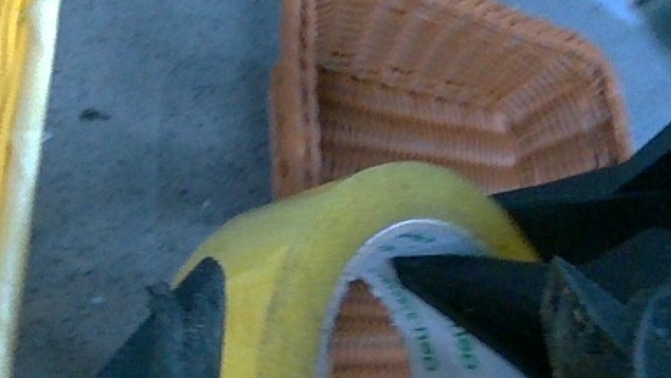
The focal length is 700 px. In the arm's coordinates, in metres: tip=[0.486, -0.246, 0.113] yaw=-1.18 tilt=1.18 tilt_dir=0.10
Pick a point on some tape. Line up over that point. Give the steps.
Tape: at (278, 377)
Going straight down, the gripper lands at: (243, 345)
Error right in the picture ≈ 0.008 m
Error up in the picture ≈ -0.004 m
Picture right, in the arm's axes = (cos(yaw), sin(yaw)) = (cos(-1.18), sin(-1.18)) = (0.381, -0.925)
Picture up, in the arm's axes = (-sin(yaw), cos(yaw)) = (0.925, 0.381)
Move = error right * picture right + error up * picture up = 0.008 * (0.381, -0.925) + (-0.004) * (0.925, 0.381) = (-0.001, -0.009) m
New position = tip + move = (0.486, -0.246) + (-0.001, -0.009) = (0.485, -0.255) m
Distance to move = sqrt((-0.001)^2 + (-0.009)^2) = 0.009 m
Lined up before moving (within 0.02 m)? 0.009 < 0.02, so yes
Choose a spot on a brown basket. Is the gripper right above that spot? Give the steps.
Brown basket: at (452, 76)
Going straight down, the gripper lands at: (243, 345)
Error right in the picture ≈ 0.194 m
Error up in the picture ≈ 0.225 m
Picture right, in the arm's axes = (cos(yaw), sin(yaw)) = (cos(-1.18), sin(-1.18)) = (0.381, -0.925)
Picture up, in the arm's axes = (-sin(yaw), cos(yaw)) = (0.925, 0.381)
Move = error right * picture right + error up * picture up = 0.194 * (0.381, -0.925) + 0.225 * (0.925, 0.381) = (0.282, -0.094) m
New position = tip + move = (0.486, -0.246) + (0.282, -0.094) = (0.768, -0.340) m
Distance to move = sqrt(0.282^2 + (-0.094)^2) = 0.297 m
Lined up (within 0.02 m)? 0.297 >= 0.02, so no
